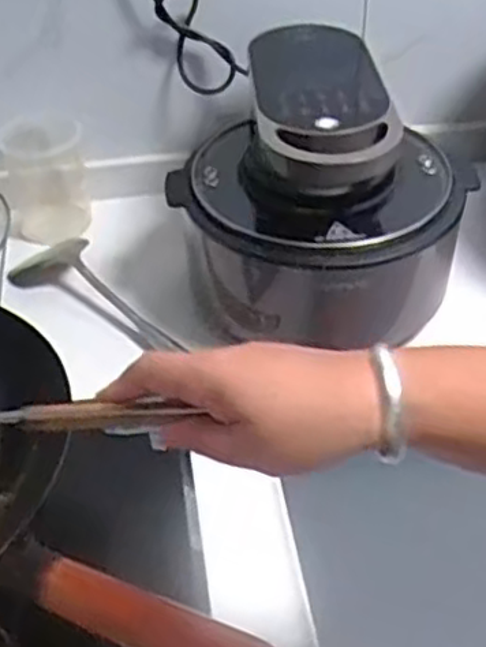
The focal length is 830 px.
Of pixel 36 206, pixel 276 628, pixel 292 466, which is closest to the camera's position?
pixel 292 466

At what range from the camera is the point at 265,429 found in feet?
1.34

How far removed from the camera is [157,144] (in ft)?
3.73

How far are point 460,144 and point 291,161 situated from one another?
47.4 centimetres

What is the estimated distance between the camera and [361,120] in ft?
2.59

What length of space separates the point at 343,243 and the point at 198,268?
19.7cm

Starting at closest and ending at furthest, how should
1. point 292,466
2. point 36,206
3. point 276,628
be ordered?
point 292,466 < point 276,628 < point 36,206

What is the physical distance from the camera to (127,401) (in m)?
0.44

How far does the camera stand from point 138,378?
0.43m

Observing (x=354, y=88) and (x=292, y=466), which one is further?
(x=354, y=88)

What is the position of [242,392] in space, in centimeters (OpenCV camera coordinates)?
(-0.1, 3.3, 40.5)

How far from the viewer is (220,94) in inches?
39.65

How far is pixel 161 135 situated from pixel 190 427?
30.22 inches

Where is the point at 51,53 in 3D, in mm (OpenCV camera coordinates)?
(-248, -349, 1042)

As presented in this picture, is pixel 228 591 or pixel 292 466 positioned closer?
pixel 292 466

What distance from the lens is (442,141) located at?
113.4 cm

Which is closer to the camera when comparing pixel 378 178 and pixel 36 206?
pixel 378 178

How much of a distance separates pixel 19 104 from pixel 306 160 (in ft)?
1.87

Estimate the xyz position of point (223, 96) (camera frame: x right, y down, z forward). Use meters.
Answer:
(-0.024, -0.280, 1.008)

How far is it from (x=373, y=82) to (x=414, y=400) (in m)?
0.53

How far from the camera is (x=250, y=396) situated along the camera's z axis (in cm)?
40.4

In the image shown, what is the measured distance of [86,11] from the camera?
95.9 centimetres

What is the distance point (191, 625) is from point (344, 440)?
4.92 inches
